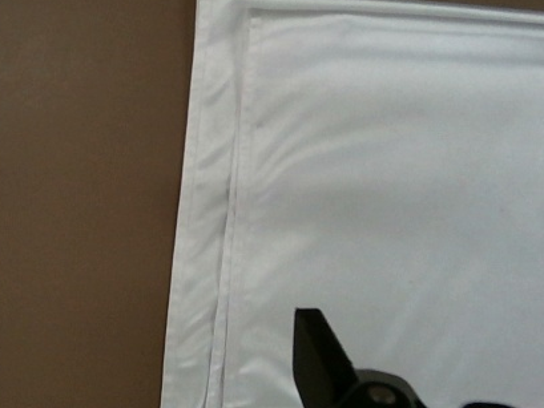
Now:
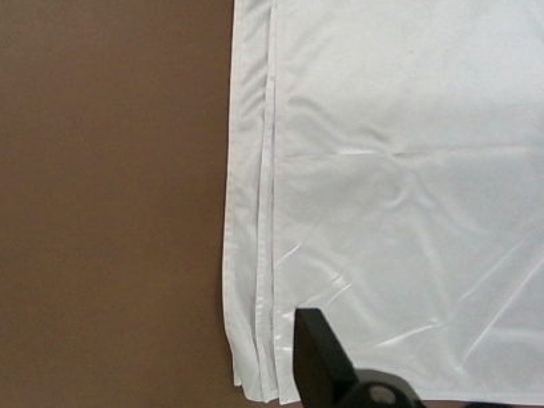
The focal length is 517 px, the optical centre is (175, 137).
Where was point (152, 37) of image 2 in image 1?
[64, 247]
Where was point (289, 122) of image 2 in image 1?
[242, 368]
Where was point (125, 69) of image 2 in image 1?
[25, 286]
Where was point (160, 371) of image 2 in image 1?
out of view
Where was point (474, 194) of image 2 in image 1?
out of view
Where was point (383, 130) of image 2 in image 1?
hidden
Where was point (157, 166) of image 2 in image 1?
out of view
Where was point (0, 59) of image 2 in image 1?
out of view
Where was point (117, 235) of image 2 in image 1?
out of view
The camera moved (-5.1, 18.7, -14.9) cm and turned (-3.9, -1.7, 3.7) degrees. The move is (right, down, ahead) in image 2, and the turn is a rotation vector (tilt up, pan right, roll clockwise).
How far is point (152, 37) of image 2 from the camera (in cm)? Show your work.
Match in image 1: (64, 247)
Lens distortion: small
Without the rotation = (64, 247) rotated by (3.9, 1.7, -3.7) degrees = (87, 216)
Parallax in y = 216 - 37 = 179 px
Pixels from centre = 216 - 137 = 79 px
Depth = (focal length * move down - pixels from centre * move ahead) / parallax = (517 * 18.7 - 79 * (-14.9)) / 179 = (9667.9 - (-1177.1)) / 179 = 10845 / 179 = 60.6 cm
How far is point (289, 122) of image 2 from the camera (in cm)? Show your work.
Match in image 1: (242, 368)
Lens distortion: small
Without the rotation = (242, 368) rotated by (3.9, 1.7, -3.7) degrees = (269, 323)
Parallax in y = 323 - 122 = 201 px
Pixels from centre = 323 - 137 = 186 px
Depth = (focal length * move down - pixels from centre * move ahead) / parallax = (517 * 18.7 - 186 * (-14.9)) / 201 = (9667.9 - (-2771.4)) / 201 = 12439.3 / 201 = 61.9 cm
